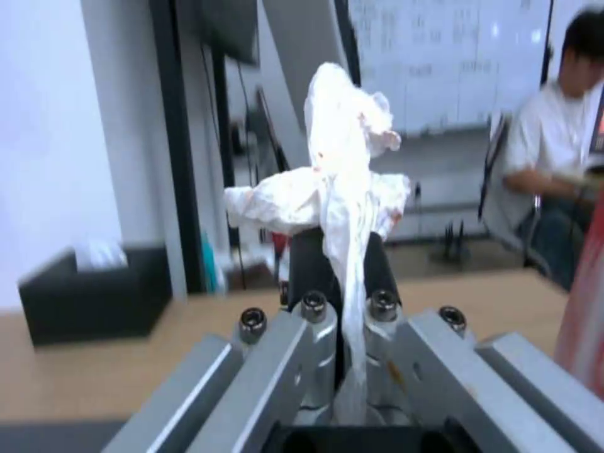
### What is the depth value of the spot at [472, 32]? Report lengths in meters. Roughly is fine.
2.51

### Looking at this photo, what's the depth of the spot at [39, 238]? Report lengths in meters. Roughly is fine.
0.63

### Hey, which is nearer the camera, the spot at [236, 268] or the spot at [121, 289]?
spot at [121, 289]

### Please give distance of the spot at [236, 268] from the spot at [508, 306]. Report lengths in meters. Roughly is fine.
0.78

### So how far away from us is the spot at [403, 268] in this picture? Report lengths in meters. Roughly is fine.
2.61

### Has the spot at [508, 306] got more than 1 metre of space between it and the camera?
no

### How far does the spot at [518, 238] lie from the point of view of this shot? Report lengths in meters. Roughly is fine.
1.68

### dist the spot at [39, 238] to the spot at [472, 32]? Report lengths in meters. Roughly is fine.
2.95

